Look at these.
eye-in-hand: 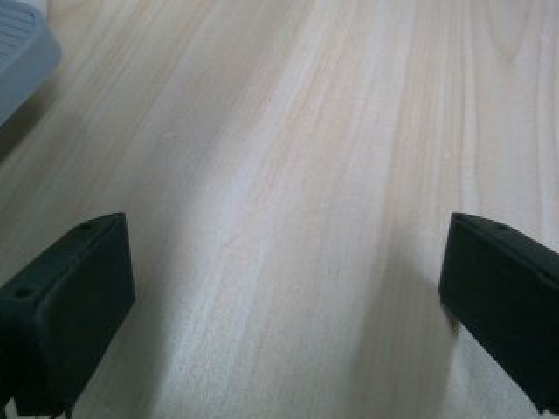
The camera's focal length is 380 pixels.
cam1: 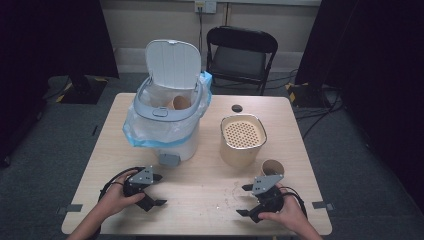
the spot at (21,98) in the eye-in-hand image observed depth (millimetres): 97
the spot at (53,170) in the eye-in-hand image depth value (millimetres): 114
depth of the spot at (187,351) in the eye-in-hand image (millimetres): 93
